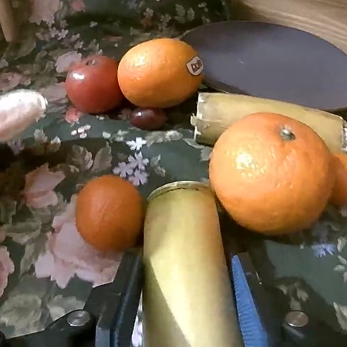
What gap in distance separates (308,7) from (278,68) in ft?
0.432

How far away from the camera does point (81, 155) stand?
204mm

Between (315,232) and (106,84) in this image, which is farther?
(106,84)

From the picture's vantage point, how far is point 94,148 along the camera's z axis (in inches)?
8.24

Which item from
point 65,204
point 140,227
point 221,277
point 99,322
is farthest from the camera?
point 65,204

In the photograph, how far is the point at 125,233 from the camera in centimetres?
13.5

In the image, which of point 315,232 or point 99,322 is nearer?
point 99,322

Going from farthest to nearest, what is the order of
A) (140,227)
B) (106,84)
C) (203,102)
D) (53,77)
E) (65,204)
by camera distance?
1. (53,77)
2. (106,84)
3. (203,102)
4. (65,204)
5. (140,227)

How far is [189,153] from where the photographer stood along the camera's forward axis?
20.7 centimetres

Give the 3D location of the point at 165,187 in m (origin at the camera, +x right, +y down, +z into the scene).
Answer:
(-0.004, 0.007, 0.140)

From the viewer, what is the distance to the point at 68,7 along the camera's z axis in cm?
33.0

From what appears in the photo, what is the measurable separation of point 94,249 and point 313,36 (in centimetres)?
33.6

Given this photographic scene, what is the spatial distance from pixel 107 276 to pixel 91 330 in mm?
69

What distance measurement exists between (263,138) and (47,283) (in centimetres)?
12.7

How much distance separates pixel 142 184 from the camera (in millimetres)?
185

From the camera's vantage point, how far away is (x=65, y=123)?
0.759ft

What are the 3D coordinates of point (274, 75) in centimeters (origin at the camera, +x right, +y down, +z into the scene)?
(9.7, -9.6, 27.2)

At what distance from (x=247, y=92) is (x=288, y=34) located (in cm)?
15.0

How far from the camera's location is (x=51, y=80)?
284mm

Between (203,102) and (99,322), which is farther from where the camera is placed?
(203,102)

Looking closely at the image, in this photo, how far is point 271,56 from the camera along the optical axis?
0.988 feet

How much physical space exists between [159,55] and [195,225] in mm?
127

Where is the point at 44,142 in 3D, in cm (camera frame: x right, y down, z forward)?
(-9.7, -2.4, 21.2)
